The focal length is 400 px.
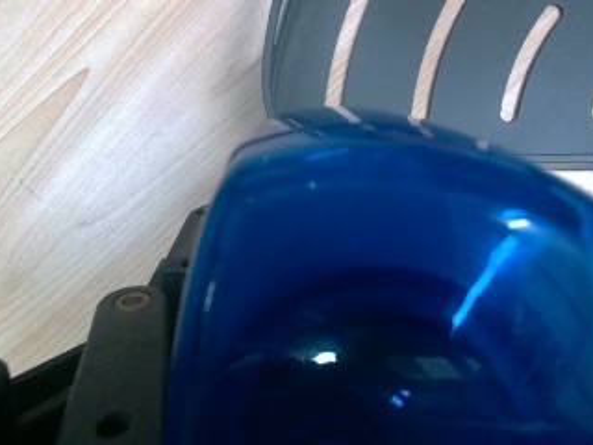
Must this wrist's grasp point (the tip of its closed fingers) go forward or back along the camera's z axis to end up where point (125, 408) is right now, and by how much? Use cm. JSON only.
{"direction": "back", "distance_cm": 6.3}

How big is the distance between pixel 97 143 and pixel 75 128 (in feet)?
0.043

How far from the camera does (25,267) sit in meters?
0.189

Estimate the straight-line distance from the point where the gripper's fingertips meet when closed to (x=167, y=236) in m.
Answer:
0.099

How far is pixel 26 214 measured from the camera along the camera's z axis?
18.8 centimetres

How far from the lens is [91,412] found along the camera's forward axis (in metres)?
0.049

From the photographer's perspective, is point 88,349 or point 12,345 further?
point 12,345

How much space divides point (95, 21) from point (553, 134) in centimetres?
22.1

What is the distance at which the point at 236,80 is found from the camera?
189 millimetres

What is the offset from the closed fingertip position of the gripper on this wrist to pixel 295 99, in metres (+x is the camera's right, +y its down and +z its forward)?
(-0.002, -0.065, 0.074)

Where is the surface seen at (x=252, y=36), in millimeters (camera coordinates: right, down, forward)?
(-21, -88, 188)

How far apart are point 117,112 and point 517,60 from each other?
0.188 metres

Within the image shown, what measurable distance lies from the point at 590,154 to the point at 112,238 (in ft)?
0.744

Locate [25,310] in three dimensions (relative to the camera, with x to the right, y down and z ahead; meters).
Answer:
(-0.135, 0.044, 0.189)

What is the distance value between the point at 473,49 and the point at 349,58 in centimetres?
5.7

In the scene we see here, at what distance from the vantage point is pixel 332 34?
188 millimetres

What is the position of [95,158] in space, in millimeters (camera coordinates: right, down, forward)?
(-98, -31, 188)

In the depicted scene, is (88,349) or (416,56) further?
(416,56)

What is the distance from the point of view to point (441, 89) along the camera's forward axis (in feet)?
0.624

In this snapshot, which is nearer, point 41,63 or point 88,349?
point 88,349

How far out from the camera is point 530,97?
0.628 feet

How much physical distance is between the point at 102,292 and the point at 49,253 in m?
0.033

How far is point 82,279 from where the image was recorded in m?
0.190

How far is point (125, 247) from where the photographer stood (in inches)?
7.48

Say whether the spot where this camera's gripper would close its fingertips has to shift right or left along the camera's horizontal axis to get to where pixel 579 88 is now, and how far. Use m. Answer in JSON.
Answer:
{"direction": "right", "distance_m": 0.127}
